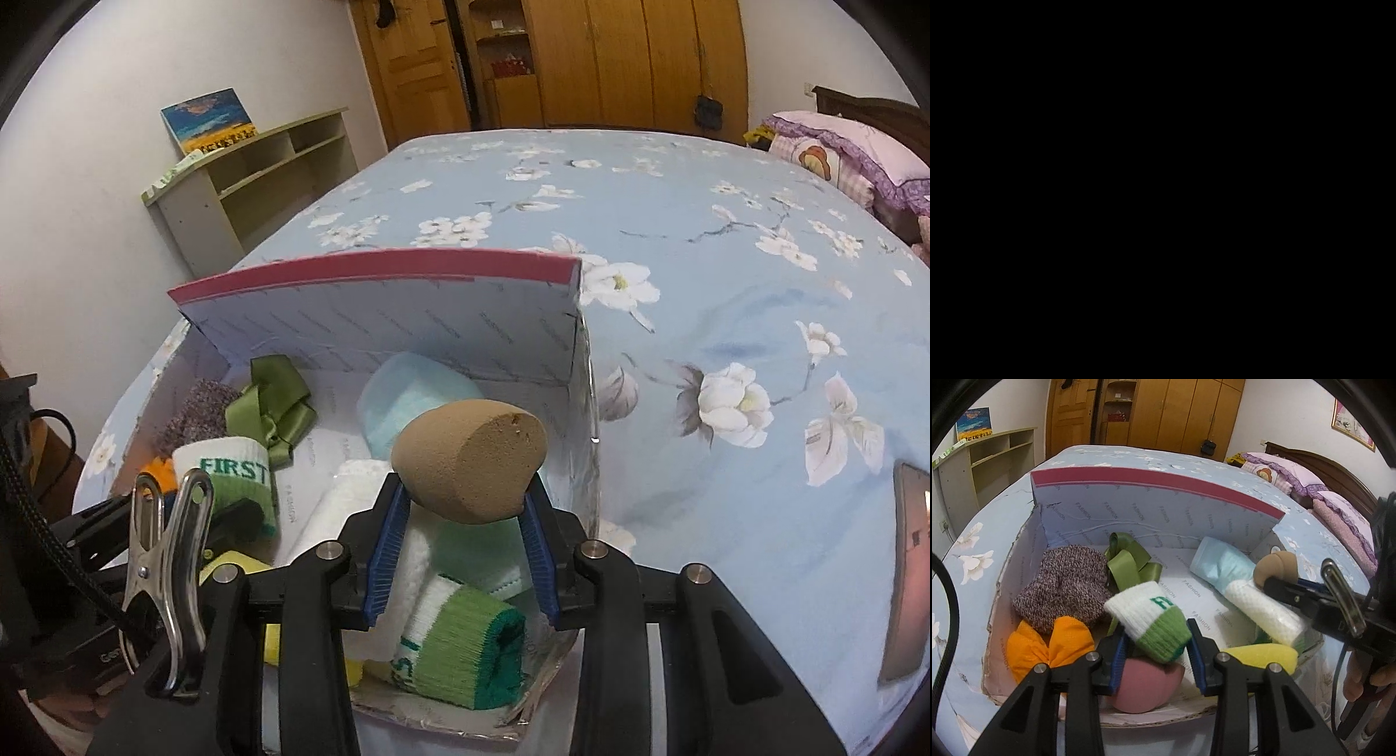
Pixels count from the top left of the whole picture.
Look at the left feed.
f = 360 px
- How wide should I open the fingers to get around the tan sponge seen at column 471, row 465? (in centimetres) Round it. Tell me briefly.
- Approximately 4 cm.
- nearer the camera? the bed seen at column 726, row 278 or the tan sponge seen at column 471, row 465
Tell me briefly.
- That's the tan sponge.
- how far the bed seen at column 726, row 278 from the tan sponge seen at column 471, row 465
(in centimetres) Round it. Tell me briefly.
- Around 31 cm.
